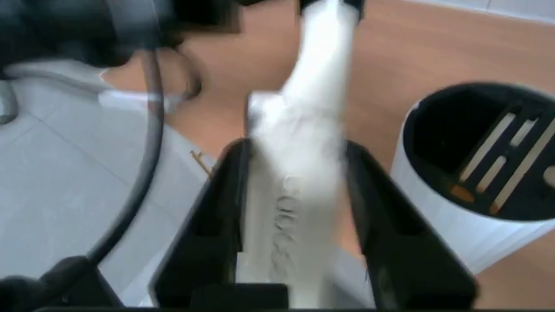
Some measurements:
Camera distance of point column 348, row 249, in millimetres? Just the number.
369
Which is the closer of the two, point column 535, row 24 or point column 175, row 214?
point column 535, row 24
Using depth, how far is point column 503, row 296 from point column 535, row 24, in millimetres? Just the number.
500
For this image, determine the depth of point column 521, row 175. Answer in millimetres. Just the number.
228
Check whether the distance from the camera to point column 509, row 171 is below 180 millimeters.
no
For this image, determine the depth of point column 503, row 296. Answer in millimetres. Just the number.
312
